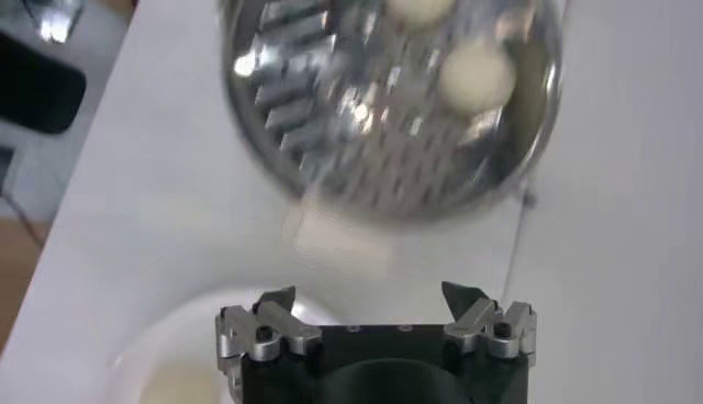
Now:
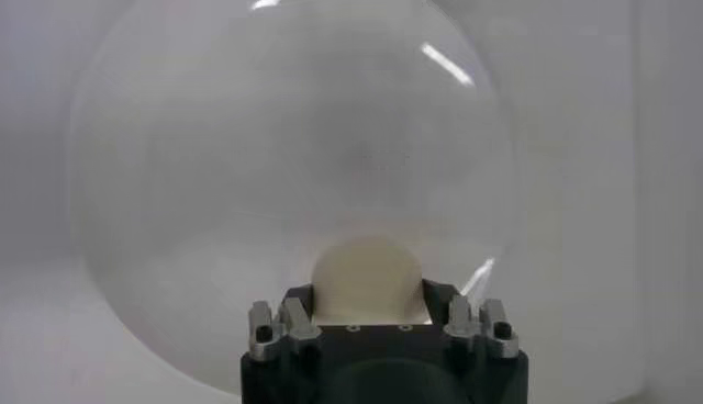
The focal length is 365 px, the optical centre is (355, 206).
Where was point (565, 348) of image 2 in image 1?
out of view
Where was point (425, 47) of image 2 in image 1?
hidden
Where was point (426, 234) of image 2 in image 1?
out of view
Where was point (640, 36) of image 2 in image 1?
hidden
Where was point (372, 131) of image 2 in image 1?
hidden
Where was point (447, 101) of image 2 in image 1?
hidden
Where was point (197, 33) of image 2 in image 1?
[221, 296]
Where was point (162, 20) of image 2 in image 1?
[205, 283]
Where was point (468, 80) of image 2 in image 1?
hidden
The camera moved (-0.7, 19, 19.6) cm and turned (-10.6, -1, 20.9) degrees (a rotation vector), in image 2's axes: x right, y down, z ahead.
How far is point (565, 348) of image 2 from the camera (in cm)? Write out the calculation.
In image 1: out of view, so can't triangulate
Depth ~ 34.7 cm
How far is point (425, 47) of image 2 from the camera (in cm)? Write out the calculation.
In image 1: hidden, so can't triangulate
Depth ~ 27.8 cm
